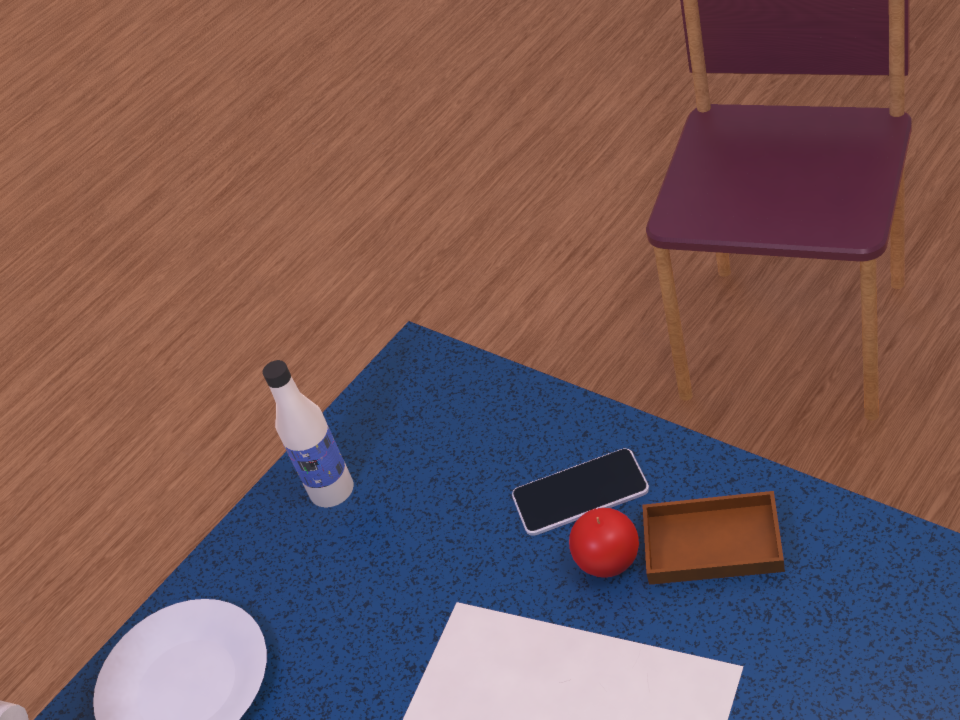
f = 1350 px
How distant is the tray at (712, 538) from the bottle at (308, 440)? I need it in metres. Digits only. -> 0.50
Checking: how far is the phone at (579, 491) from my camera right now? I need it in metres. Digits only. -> 1.66
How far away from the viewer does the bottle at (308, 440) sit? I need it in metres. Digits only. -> 1.66
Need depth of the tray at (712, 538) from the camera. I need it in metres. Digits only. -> 1.58
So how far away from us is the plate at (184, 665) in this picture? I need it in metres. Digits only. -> 1.62
